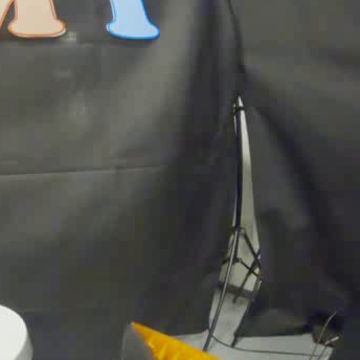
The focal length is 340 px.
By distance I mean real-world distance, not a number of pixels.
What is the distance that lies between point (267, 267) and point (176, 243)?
354 millimetres

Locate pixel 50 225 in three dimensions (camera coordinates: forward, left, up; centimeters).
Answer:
(77.1, 30.6, -12.6)

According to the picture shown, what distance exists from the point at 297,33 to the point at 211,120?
0.464m

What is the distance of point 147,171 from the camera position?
0.883 m

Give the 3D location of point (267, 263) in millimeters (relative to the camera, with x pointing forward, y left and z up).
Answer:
(1077, -304, -291)

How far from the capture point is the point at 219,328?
3.688 ft

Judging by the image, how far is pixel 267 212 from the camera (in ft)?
3.489

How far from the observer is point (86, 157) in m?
0.817

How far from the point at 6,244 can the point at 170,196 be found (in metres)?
0.447

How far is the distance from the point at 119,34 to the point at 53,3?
0.205m

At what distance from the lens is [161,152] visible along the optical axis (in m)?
0.900

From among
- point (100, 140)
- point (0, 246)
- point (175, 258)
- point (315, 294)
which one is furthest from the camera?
point (315, 294)

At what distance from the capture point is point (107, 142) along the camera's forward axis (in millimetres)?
838

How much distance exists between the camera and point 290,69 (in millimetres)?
987

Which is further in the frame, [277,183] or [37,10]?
[277,183]

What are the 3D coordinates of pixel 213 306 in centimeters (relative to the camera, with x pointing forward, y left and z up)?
(116.7, -15.5, -50.4)

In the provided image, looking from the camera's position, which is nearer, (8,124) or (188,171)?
(8,124)

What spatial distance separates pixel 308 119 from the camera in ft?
3.244

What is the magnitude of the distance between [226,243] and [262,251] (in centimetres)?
12.5

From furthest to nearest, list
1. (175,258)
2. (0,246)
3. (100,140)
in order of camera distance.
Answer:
(175,258), (100,140), (0,246)

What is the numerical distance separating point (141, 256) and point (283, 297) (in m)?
0.557

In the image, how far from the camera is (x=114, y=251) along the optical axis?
0.849 m

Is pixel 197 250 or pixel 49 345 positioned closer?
pixel 49 345
